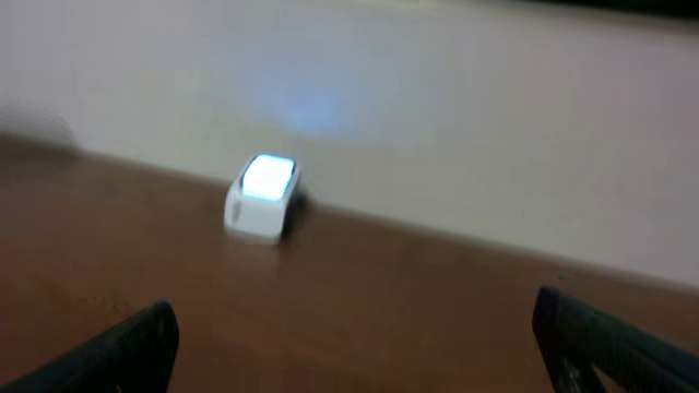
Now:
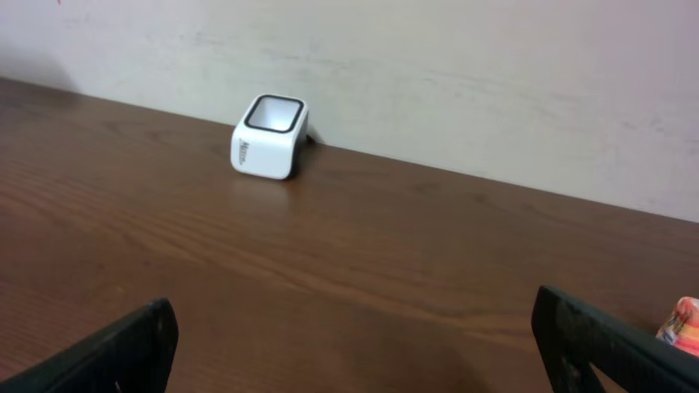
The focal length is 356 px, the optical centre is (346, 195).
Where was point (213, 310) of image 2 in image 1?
[199, 381]
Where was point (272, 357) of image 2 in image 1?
out of view
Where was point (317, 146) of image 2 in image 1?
[308, 204]
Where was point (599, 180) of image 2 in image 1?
[580, 242]
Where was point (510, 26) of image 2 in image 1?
[488, 100]
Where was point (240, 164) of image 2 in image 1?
[233, 223]
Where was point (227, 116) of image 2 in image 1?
[223, 174]
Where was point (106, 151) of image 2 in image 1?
[102, 209]
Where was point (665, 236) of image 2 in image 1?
[647, 299]
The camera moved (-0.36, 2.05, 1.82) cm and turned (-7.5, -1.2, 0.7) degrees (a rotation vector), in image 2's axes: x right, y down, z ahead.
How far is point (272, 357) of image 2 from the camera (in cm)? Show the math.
Match in image 1: out of view, so can't triangulate
Estimated depth ≈ 26.8 cm
